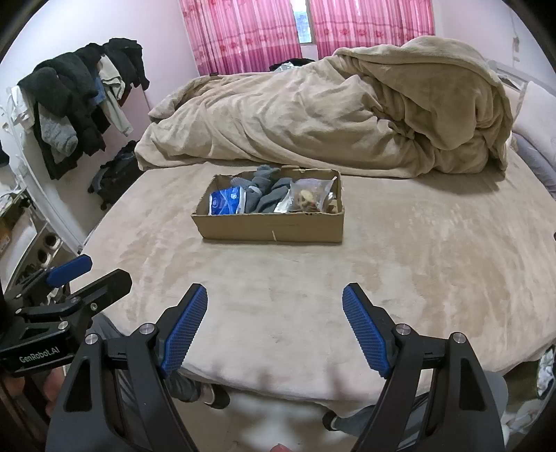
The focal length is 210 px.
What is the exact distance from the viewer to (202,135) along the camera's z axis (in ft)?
1.815

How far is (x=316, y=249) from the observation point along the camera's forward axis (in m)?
0.340

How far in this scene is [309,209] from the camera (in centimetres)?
33.0

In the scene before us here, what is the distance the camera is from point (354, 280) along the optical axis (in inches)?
11.52

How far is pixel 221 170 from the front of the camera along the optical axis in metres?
0.569

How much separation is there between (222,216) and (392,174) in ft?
1.307

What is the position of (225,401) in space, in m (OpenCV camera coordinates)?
(-0.166, 0.584, 0.531)

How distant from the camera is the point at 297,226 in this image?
32.4 cm

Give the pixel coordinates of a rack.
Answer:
[76,101]

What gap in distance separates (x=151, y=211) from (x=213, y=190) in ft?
0.698

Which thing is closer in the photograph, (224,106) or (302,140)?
(302,140)

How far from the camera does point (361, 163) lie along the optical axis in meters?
0.454

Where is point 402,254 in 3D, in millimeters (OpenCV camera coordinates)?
(210, 44, 305)

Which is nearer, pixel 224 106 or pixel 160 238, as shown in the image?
pixel 160 238

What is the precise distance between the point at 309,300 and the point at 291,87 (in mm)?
560

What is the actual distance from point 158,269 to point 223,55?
2.870 m

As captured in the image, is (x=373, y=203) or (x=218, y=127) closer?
(x=373, y=203)

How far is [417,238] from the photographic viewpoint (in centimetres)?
31.9
